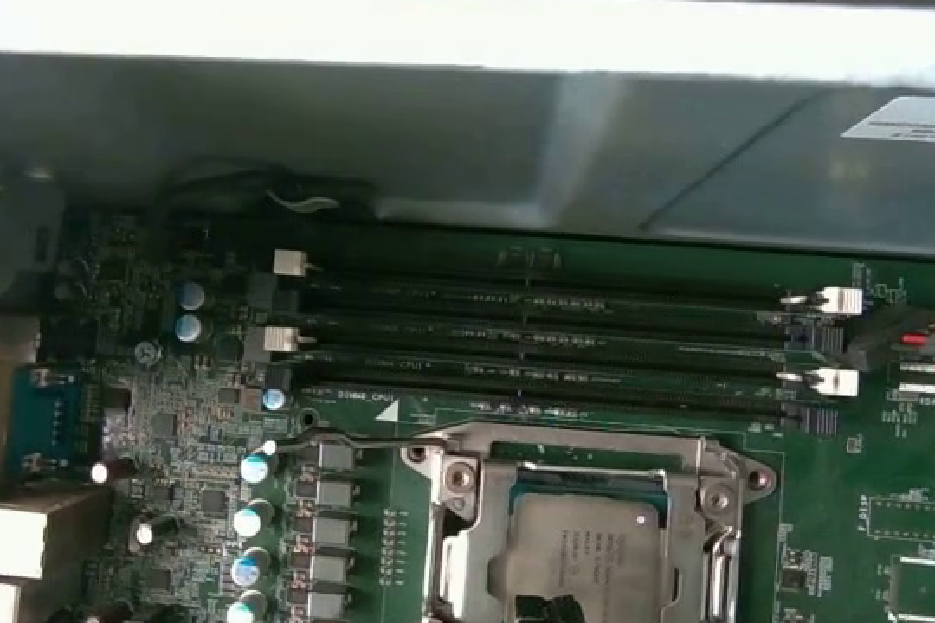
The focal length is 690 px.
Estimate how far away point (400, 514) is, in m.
0.194
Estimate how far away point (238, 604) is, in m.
0.188
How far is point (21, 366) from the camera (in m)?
0.192
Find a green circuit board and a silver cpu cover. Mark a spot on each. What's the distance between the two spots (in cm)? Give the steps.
Green circuit board: at (876, 544), depth ≈ 18.5 cm
Silver cpu cover: at (534, 518), depth ≈ 18.3 cm
Difference across the image ≈ 9.4 cm
Depth difference = 18.5 - 18.3 = 0.2 cm
Total distance = √(difference across the image² + depth difference²) = √(9.4² + 0.2²) = 9.4 cm
